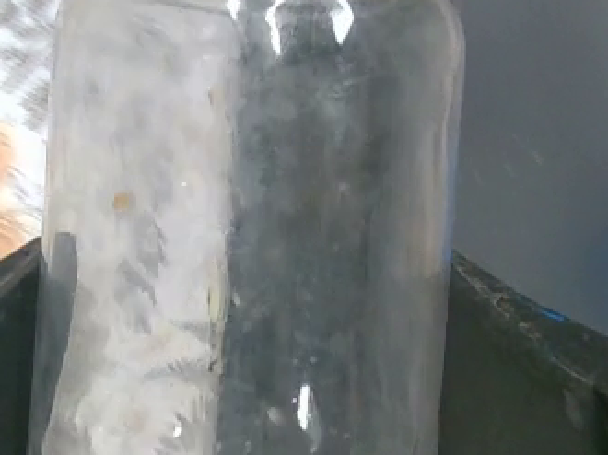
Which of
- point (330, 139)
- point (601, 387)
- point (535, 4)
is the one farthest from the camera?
point (535, 4)

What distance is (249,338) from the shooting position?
0.322 ft

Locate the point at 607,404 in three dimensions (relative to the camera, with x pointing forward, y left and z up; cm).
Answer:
(7.2, -2.9, -1.7)

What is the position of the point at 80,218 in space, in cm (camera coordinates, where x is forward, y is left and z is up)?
(10.4, 3.3, 0.1)

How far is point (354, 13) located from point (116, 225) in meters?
0.045

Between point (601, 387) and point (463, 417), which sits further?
point (463, 417)

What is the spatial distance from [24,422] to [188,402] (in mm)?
36

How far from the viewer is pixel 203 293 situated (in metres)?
0.098

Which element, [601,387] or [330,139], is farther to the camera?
[330,139]

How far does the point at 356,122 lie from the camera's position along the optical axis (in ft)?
0.326

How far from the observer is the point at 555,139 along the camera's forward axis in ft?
1.506

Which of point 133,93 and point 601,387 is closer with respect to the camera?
point 601,387

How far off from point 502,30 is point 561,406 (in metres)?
0.416

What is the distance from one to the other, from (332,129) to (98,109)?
0.113 feet

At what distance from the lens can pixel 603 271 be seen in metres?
0.454

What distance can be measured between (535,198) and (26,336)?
1.222ft

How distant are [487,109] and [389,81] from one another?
0.353 metres

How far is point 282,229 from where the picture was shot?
0.098 meters

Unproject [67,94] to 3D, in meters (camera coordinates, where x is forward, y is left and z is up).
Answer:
(0.108, 0.036, 0.020)

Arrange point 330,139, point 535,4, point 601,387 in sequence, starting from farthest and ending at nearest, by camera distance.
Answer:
point 535,4
point 330,139
point 601,387

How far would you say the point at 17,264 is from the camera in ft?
0.402

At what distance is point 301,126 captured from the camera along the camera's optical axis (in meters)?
0.098

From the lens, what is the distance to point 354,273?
101 millimetres
